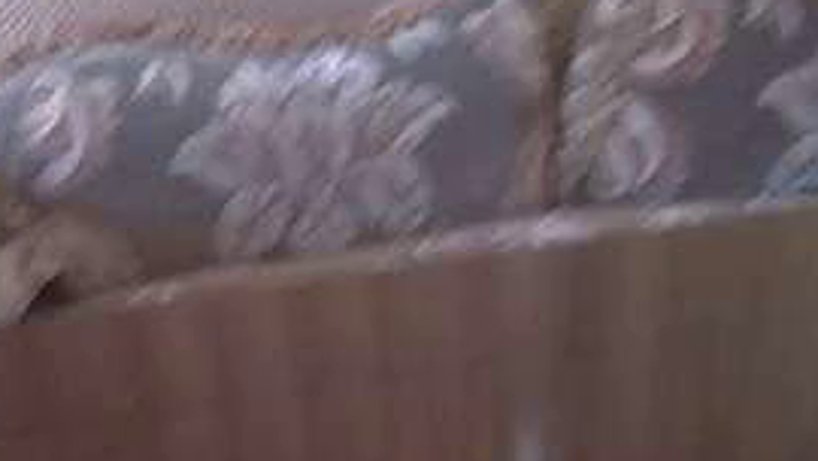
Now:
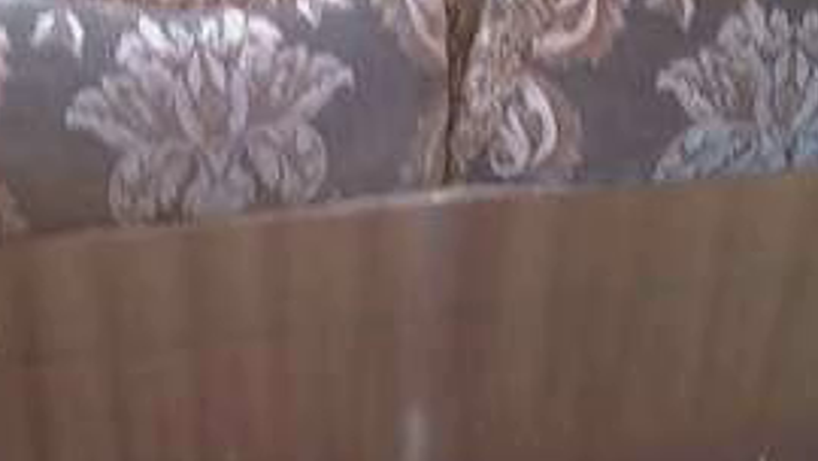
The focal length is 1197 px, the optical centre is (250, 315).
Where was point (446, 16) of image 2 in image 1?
[542, 42]
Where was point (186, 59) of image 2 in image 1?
[285, 101]
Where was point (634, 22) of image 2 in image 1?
[733, 38]
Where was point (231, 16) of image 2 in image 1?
[328, 57]
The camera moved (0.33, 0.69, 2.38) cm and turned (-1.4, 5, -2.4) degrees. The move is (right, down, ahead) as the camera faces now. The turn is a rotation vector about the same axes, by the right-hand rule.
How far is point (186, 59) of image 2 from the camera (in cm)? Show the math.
In image 1: (285, 101)
Lens distortion: small
With the camera's turn undone = (285, 101) rotated by (1.4, -5, 2.4) degrees = (190, 70)
Parallax in y = 70 - 59 = 11 px
Pixels from centre = 70 - 315 = -245 px
Depth = (focal length * move down - pixels from centre * move ahead) / parallax = (1197 * 0.69 - (-245) * 2.38) / 11 = (825.93 - (-583.1)) / 11 = 1409.03 / 11 = 128.1 cm
